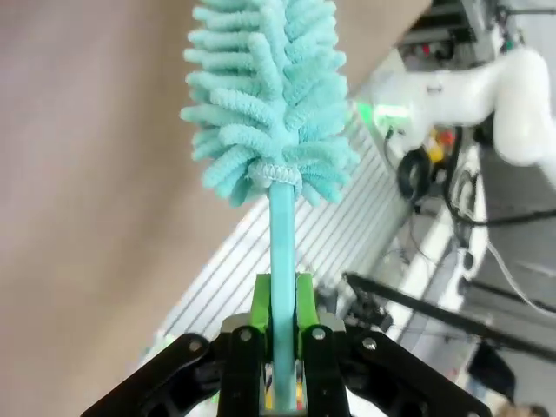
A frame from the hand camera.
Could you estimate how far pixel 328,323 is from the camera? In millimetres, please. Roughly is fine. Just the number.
120
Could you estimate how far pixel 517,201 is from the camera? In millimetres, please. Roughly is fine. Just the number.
2403
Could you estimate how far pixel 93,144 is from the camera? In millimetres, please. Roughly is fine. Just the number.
247
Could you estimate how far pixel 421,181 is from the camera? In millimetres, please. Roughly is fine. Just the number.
849
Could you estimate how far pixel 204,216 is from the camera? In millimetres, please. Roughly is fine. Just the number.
334
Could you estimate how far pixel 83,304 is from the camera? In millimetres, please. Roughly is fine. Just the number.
264
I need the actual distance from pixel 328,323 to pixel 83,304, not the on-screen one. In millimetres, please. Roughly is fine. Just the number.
263
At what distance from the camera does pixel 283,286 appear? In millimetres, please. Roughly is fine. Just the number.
124
